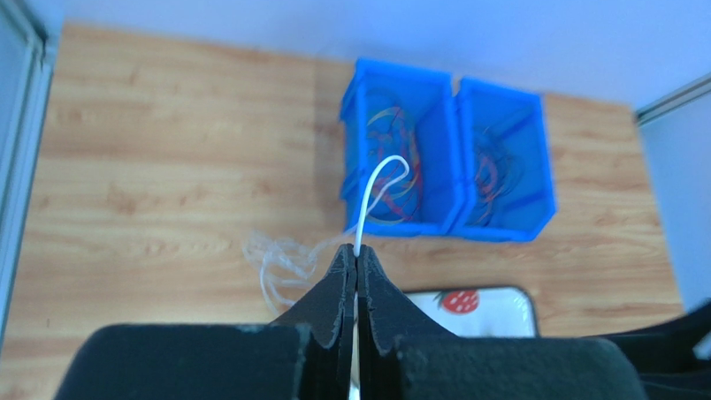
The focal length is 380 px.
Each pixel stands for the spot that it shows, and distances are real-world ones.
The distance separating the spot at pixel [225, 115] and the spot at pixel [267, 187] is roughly 5.1 inches.
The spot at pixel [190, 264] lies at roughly 20.1 inches from the camera.
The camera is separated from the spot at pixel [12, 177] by 19.2 inches.
